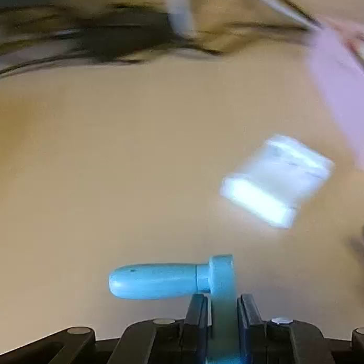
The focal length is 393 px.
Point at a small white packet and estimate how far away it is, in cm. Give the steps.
Location: (278, 180)
Edge pixels: (251, 158), (304, 200)
Size in the image = sqrt((304 - 251)^2 + (200 - 158)^2) = 68 px
True size ≈ 5.1 cm
Depth = focal length * true size / size in the image = 393 * 5.1 / 68 = 29.5 cm
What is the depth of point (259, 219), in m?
0.272
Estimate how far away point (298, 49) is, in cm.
48.5
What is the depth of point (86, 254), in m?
0.228
